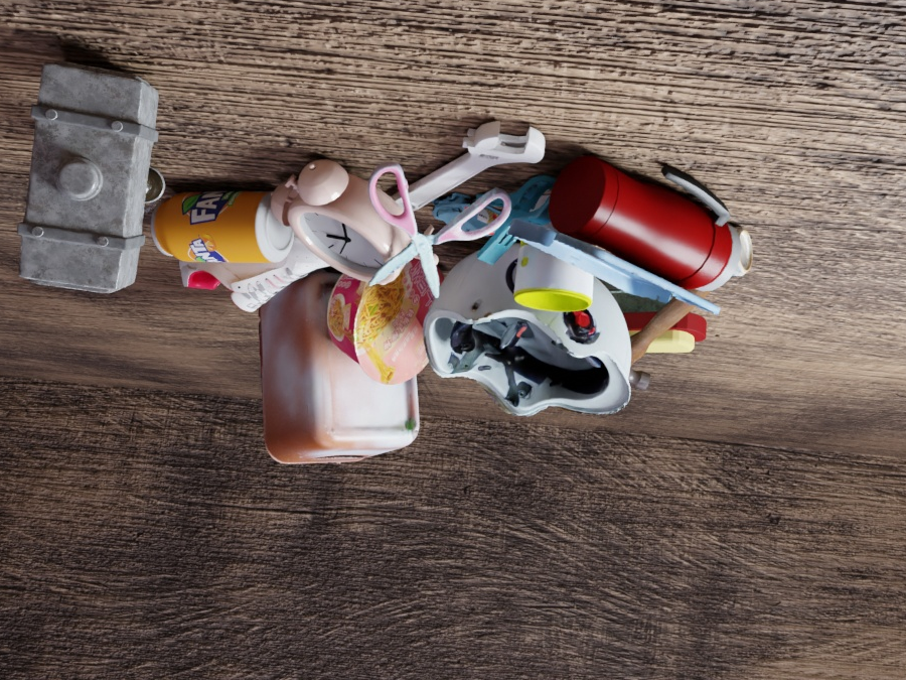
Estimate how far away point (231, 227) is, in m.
0.99
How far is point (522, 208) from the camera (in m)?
0.92
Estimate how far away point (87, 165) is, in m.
0.83
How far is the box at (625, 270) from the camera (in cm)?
88.6
